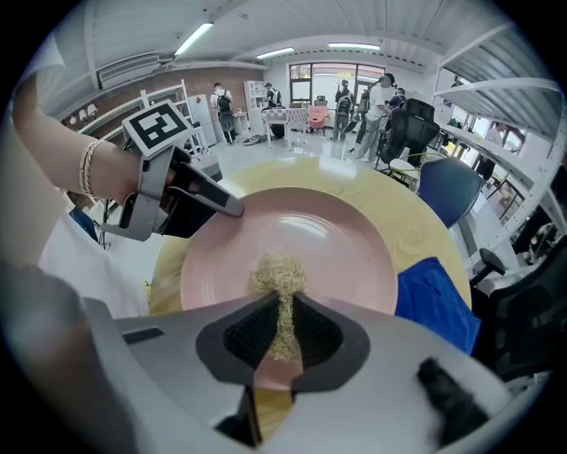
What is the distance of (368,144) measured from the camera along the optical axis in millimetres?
1982

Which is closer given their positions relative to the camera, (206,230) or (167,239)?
(206,230)

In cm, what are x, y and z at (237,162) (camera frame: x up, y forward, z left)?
(121.9, 231.2, 90.3)

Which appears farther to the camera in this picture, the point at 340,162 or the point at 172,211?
the point at 340,162

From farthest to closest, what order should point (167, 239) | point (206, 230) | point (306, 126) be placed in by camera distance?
1. point (306, 126)
2. point (167, 239)
3. point (206, 230)

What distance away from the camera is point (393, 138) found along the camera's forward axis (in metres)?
1.06

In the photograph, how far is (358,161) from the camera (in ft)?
7.12

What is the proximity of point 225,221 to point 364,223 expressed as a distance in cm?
20.0

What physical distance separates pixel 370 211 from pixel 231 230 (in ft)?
0.81

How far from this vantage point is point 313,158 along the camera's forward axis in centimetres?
38.1

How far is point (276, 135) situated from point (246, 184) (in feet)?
11.94

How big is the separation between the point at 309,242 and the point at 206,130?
4.71m

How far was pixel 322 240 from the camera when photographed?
0.565 feet

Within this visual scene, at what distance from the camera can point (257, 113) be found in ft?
13.10

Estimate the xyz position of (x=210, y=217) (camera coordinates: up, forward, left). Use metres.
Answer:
(0.014, 0.179, 0.109)

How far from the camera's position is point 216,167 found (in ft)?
5.39

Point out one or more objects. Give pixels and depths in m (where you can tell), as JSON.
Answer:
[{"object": "sponge", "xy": [279, 273]}, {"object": "pink plate", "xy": [340, 239], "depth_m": 0.169}]

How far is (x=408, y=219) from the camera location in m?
0.21
